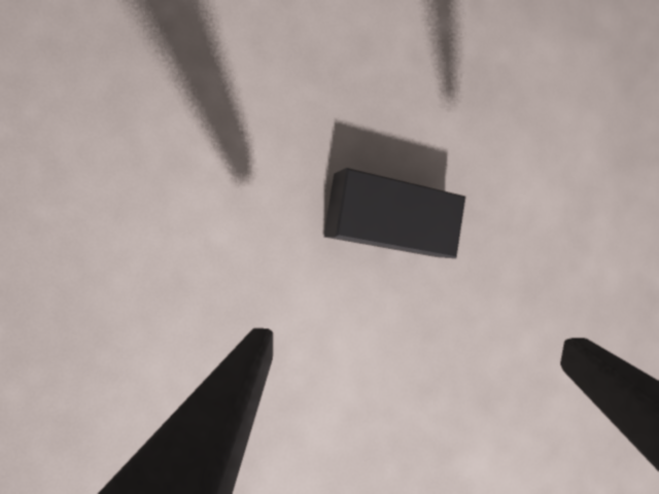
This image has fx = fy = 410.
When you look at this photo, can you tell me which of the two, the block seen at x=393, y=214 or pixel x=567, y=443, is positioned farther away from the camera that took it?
pixel x=567, y=443
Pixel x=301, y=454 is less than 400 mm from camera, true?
Yes
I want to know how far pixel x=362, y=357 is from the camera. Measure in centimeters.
17.9
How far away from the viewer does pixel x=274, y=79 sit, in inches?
6.5
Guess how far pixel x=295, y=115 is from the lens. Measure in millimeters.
168
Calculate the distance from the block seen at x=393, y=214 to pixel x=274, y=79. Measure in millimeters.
72
